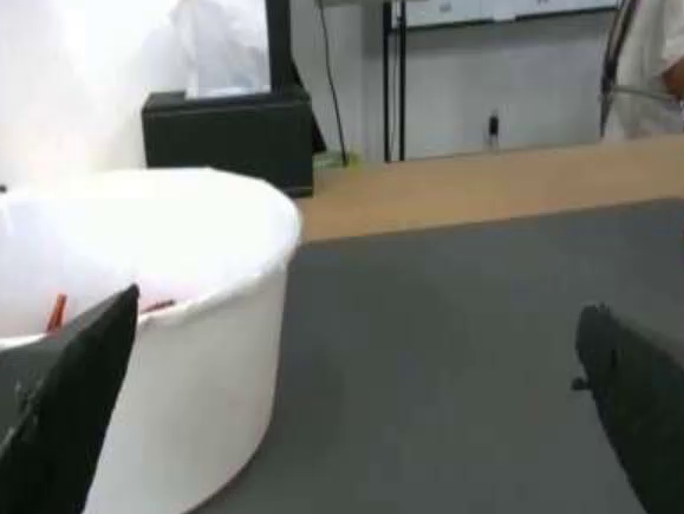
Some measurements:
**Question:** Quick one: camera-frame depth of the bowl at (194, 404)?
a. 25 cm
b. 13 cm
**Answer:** a

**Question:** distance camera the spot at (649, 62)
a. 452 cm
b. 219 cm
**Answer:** b

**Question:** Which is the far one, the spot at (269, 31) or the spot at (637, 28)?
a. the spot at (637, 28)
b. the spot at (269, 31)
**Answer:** a

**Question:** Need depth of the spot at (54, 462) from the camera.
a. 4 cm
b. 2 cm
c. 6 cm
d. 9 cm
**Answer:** d

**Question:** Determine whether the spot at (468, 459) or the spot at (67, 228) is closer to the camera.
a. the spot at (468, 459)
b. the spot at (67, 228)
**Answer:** a

